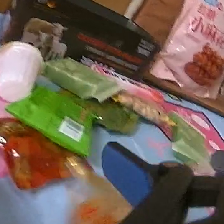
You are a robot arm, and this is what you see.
the spot at <34, 38> camera distance - 35.4 centimetres.
the spot at <81, 42>/the spot at <0, 220> farther from lens - The spot at <81, 42>.
camera depth of the spot at <146, 100> - 39.4 centimetres.
the spot at <162, 193> distance from the spot at <34, 38> - 30.8 centimetres.
the spot at <175, 121> depth value - 38.2 centimetres.
less depth (the spot at <162, 193> vs the spot at <64, 58>) - The spot at <162, 193>.
d(the spot at <175, 121>, the spot at <146, 100>) - 4.7 centimetres.
